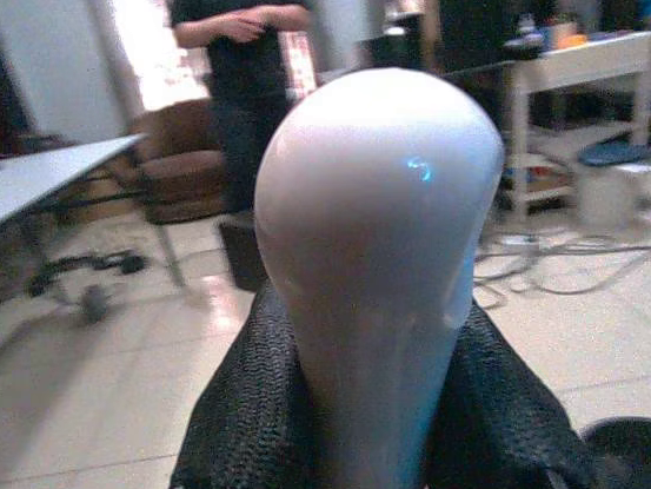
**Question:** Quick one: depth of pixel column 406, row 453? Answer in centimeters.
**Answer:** 6.6 cm

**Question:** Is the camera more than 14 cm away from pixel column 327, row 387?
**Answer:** No

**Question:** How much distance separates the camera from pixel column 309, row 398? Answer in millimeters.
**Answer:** 63 mm

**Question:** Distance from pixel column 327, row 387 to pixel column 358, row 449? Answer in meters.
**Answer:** 0.012 m

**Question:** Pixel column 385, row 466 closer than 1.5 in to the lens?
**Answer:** No

